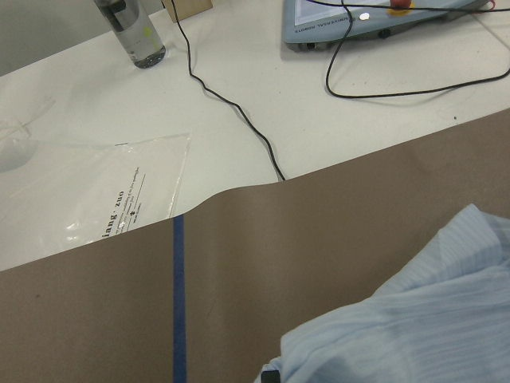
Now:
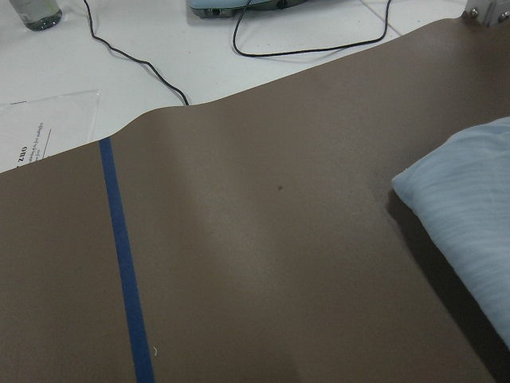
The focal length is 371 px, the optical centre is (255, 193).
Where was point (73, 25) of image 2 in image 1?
[174, 62]
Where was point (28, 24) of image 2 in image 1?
[135, 62]
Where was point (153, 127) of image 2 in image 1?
[225, 208]
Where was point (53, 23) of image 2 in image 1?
[159, 59]
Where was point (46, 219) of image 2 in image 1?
[118, 303]
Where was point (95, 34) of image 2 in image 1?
[192, 72]
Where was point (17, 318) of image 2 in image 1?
out of view
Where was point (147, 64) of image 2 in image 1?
[236, 106]
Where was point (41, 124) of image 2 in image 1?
[137, 168]
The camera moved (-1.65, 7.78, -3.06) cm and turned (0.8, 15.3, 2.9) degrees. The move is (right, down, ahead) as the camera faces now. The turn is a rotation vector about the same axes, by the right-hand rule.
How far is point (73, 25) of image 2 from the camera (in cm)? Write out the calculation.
Same point in image 1: (174, 62)
Lens distortion: small
Corrected for the turn = (174, 62) rotated by (-0.8, -15.3, -2.9) degrees = (54, 62)
Shift in y = 62 - 25 = 37 px
Pixels from centre = 62 - 193 = -131 px
Depth = (focal length * move down - pixels from centre * move ahead) / shift = (371 * 7.78 - (-131) * (-3.06)) / 37 = (2886.38 - 400.86) / 37 = 2485.52 / 37 = 67.2 cm
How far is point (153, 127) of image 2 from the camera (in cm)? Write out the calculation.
Same point in image 1: (225, 208)
Lens distortion: small
Corrected for the turn = (225, 208) rotated by (-0.8, -15.3, -2.9) degrees = (122, 218)
Shift in y = 218 - 127 = 91 px
Pixels from centre = 218 - 193 = 25 px
Depth = (focal length * move down - pixels from centre * move ahead) / shift = (371 * 7.78 - 25 * (-3.06)) / 91 = (2886.38 - (-76.5)) / 91 = 2962.88 / 91 = 32.6 cm
